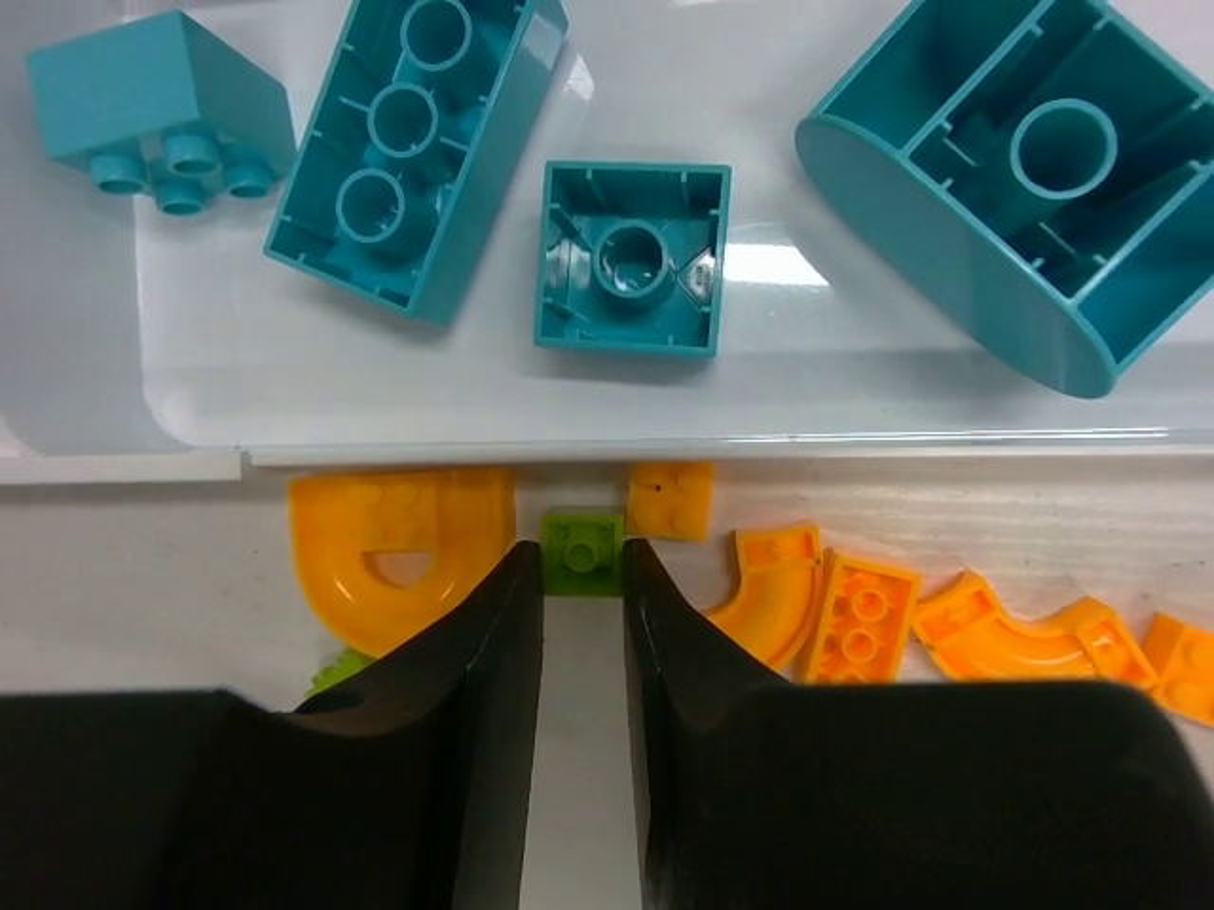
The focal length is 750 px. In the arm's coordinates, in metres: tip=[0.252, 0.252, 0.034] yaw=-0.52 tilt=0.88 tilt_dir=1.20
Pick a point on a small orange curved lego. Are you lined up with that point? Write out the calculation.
Small orange curved lego: at (968, 630)
Spot straight below the gripper: (584, 557)
Gap right in the image ~ 0.072 m
Gap up in the image ~ -0.014 m
Image right, in the arm's axes = (cos(yaw), sin(yaw)) = (cos(-0.52), sin(-0.52)) = (0.868, -0.497)
Image up, in the arm's axes = (-sin(yaw), cos(yaw)) = (0.497, 0.868)
Move = gap right * image right + gap up * image up = 0.072 * (0.868, -0.497) + (-0.014) * (0.497, 0.868) = (0.056, -0.048) m
Target = tip + move = (0.252, 0.252) + (0.056, -0.048) = (0.308, 0.204) m
Distance to move = sqrt(0.056**2 + (-0.048)**2) = 0.074 m
Lined up (within 0.02 m)? 0.074 >= 0.02, so no
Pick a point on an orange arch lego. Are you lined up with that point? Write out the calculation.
Orange arch lego: at (765, 617)
Spot straight below the gripper: (584, 557)
Gap right in the image ~ 0.035 m
Gap up in the image ~ -0.012 m
Image right, in the arm's axes = (cos(yaw), sin(yaw)) = (cos(-0.52), sin(-0.52)) = (0.868, -0.497)
Image up, in the arm's axes = (-sin(yaw), cos(yaw)) = (0.497, 0.868)
Move = gap right * image right + gap up * image up = 0.035 * (0.868, -0.497) + (-0.012) * (0.497, 0.868) = (0.024, -0.028) m
Target = tip + move = (0.252, 0.252) + (0.024, -0.028) = (0.276, 0.224) m
Distance to move = sqrt(0.024**2 + (-0.028)**2) = 0.037 m
Lined up (within 0.02 m)? 0.037 >= 0.02, so no
